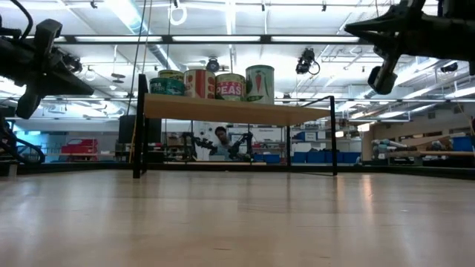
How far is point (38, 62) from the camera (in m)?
0.400
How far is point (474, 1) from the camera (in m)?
0.346
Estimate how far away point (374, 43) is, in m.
0.358
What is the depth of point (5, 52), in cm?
37.9
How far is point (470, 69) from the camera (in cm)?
37.2
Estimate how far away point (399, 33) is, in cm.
36.3
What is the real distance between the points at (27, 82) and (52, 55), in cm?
6.2
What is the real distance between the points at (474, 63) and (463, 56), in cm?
2.7
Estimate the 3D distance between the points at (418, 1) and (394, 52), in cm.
7.1
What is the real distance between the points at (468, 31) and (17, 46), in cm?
68.6
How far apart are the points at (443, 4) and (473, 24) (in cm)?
6.9
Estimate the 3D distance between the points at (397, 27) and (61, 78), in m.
0.537
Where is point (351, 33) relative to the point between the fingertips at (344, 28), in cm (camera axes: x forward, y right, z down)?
-0.5, 0.8, 0.9
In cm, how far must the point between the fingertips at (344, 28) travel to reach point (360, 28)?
2.2
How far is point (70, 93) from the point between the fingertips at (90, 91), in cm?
3.3
